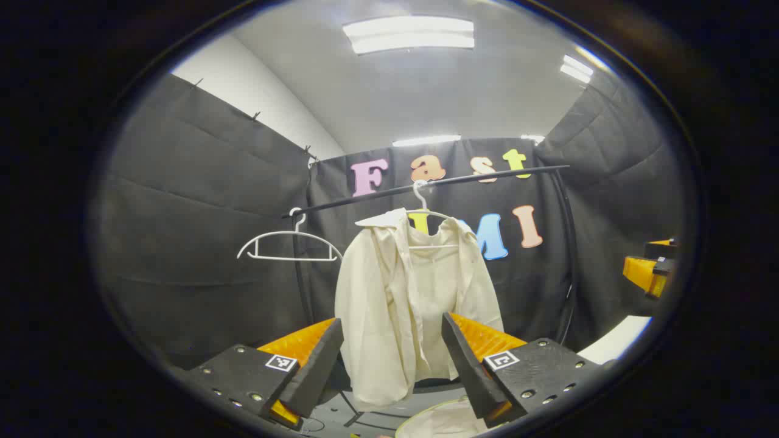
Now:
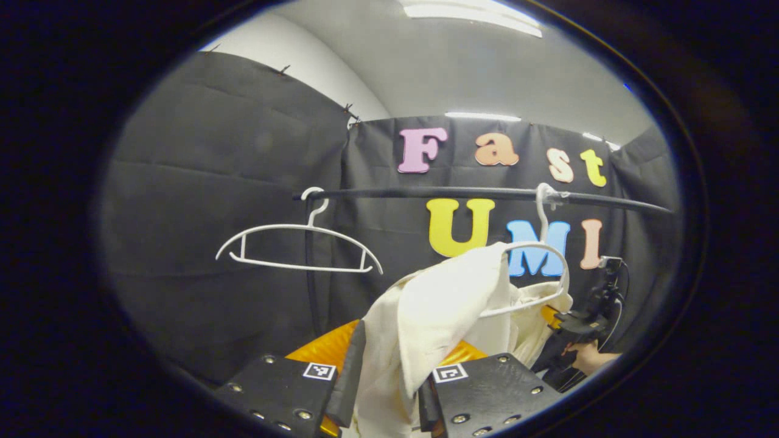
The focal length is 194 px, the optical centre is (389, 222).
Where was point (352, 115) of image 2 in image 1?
[311, 155]
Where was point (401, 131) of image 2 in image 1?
[352, 166]
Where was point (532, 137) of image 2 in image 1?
[457, 151]
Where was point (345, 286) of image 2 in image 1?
[324, 299]
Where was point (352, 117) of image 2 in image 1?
[311, 157]
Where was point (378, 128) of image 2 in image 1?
[333, 165]
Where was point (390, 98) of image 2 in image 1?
[344, 139]
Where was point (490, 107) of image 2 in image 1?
[432, 131]
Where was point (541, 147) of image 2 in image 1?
[466, 158]
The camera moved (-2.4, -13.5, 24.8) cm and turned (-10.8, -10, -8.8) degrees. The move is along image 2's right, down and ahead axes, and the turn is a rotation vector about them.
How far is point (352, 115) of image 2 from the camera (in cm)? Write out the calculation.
Match in image 1: (311, 155)
Lens distortion: too large to triangulate
Depth ≈ 132.6 cm
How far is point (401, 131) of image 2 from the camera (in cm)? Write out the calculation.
Match in image 1: (352, 166)
Lens distortion: too large to triangulate
Depth ≈ 113.6 cm
